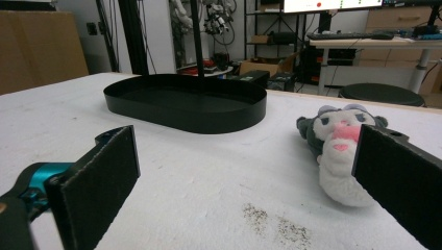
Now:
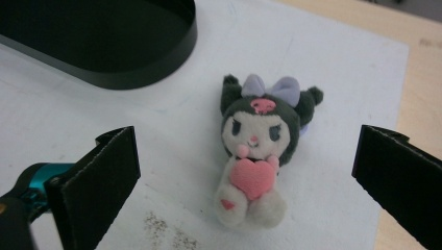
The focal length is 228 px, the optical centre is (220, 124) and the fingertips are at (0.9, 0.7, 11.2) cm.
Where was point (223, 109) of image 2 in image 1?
[303, 132]
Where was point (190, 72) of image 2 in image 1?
[264, 127]
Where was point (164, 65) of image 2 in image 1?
[246, 115]
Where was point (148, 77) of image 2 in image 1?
[231, 123]
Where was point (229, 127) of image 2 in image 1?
[319, 121]
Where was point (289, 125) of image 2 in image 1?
[370, 114]
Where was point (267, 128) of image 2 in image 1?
[353, 114]
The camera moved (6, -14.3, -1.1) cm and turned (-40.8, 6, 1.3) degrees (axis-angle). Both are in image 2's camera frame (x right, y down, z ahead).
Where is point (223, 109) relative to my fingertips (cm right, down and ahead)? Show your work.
In image 1: (303, 132)
Lens distortion: small
Corrected for the turn = (303, 132) rotated by (40.8, -6, -1.3) degrees = (293, -58)
Disparity in y = -58 - 109 = -167 px
Pixels from centre = -58 - 124 = -182 px
Depth = (focal length · move down - pixels from centre · move ahead) / disparity = (228 · (-14.3) - (-182) · (-1.1)) / (-167) = (-3260.4 - 200.2) / (-167) = -3460.6 / (-167) = 20.7 cm
Right of the camera = (x - centre x) · depth / focal length = (223 - 220) · 20.7 / 228 = 0.3 cm
Down from the camera = (y - centre y) · depth / focal length = (109 - 124) · 20.7 / 228 = -1.4 cm
From the fingertips = (right, down, depth) - fingertips = (0.3, -1.4, 20.7) - (0.9, 0.7, 11.2) = (-0.6, -2.1, 9.5) cm
If I closed now, would that point be between the fingertips? no
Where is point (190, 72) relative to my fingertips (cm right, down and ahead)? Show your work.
In image 1: (264, 127)
Lens distortion: small
Corrected for the turn = (264, 127) rotated by (40.8, -6, -1.3) degrees = (246, -67)
Disparity in y = -67 - 72 = -139 px
Pixels from centre = -67 - 124 = -191 px
Depth = (focal length · move down - pixels from centre · move ahead) / disparity = (228 · (-14.3) - (-191) · (-1.1)) / (-139) = (-3260.4 - 210.1) / (-139) = -3470.5 / (-139) = 25.0 cm
Right of the camera = (x - centre x) · depth / focal length = (190 - 220) · 25.0 / 228 = -3.3 cm
Down from the camera = (y - centre y) · depth / focal length = (72 - 124) · 25.0 / 228 = -5.7 cm
From the fingertips = (right, down, depth) - fingertips = (-3.3, -5.7, 25.0) - (0.9, 0.7, 11.2) = (-4.2, -6.4, 13.8) cm
If I closed now, would that point be between the fingertips? no
